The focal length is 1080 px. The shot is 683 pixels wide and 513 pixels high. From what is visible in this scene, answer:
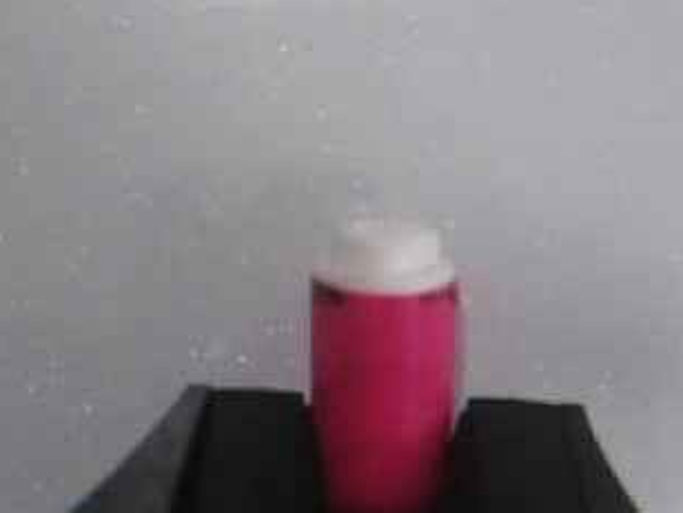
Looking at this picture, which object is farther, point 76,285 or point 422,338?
point 76,285

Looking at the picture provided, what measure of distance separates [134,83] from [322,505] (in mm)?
51

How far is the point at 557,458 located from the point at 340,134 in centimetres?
4.3

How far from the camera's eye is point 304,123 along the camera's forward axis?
12.2 cm

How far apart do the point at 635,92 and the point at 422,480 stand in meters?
0.05

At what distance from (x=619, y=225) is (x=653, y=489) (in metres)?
0.03

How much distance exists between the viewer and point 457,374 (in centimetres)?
11.2

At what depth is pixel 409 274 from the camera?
104 mm

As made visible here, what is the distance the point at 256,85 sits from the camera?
4.79 inches

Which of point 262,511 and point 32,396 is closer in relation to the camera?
point 262,511

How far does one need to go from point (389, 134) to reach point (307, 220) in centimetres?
1.4

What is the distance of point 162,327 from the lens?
12.7cm

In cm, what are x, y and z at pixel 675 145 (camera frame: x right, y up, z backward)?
(3.8, 1.3, -12.1)

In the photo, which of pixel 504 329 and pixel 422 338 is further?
pixel 504 329

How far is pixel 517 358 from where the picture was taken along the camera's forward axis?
0.413 ft

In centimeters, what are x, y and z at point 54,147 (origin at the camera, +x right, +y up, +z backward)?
(-3.2, 1.2, -12.3)

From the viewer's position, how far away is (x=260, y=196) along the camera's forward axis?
4.87 inches

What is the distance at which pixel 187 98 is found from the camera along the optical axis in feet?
0.40

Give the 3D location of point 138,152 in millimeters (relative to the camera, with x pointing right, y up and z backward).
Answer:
(-23, 12, -123)

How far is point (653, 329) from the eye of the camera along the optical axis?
4.92 inches
